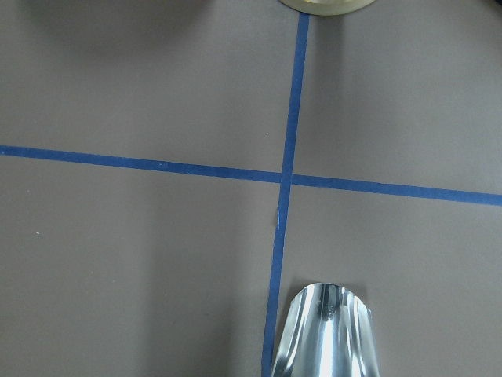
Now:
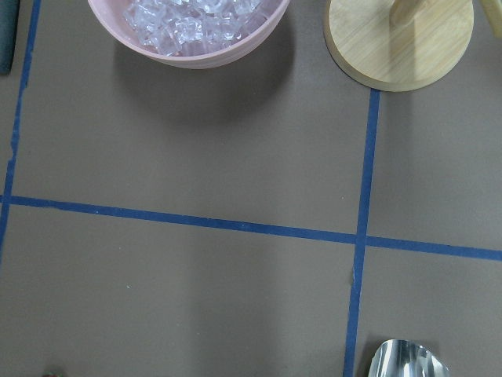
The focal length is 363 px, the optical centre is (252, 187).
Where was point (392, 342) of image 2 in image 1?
[315, 285]
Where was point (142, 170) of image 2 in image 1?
[50, 105]
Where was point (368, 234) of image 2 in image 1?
[294, 172]
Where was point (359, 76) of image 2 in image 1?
out of view
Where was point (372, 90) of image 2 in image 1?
[301, 14]
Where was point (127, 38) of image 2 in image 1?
out of view
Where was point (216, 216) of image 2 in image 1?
[131, 155]
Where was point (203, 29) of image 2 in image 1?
out of view
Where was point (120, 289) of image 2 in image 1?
[29, 235]
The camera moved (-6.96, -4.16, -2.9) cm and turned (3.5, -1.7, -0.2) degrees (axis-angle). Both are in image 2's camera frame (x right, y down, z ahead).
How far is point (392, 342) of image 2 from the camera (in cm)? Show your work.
Same point in image 1: (315, 285)
Lens distortion: small
Corrected for the turn = (315, 285) rotated by (-3.5, 1.7, 0.2) degrees = (327, 310)
Parallax in x = 327 - 392 = -65 px
Pixels from centre = 327 - 252 = 75 px
Depth = (focal length * move right - pixels from centre * move ahead) / parallax = (363 * (-6.96) - 75 * (-2.9)) / (-65) = (-2526.48 - (-217.5)) / (-65) = -2308.98 / (-65) = 35.5 cm
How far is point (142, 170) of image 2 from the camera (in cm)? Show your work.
Same point in image 1: (50, 105)
Lens distortion: small
Corrected for the turn = (50, 105) rotated by (-3.5, 1.7, 0.2) degrees = (66, 128)
Parallax in x = 66 - 142 = -76 px
Pixels from centre = 66 - 252 = -186 px
Depth = (focal length * move right - pixels from centre * move ahead) / parallax = (363 * (-6.96) - (-186) * (-2.9)) / (-76) = (-2526.48 - 539.4) / (-76) = -3065.88 / (-76) = 40.3 cm
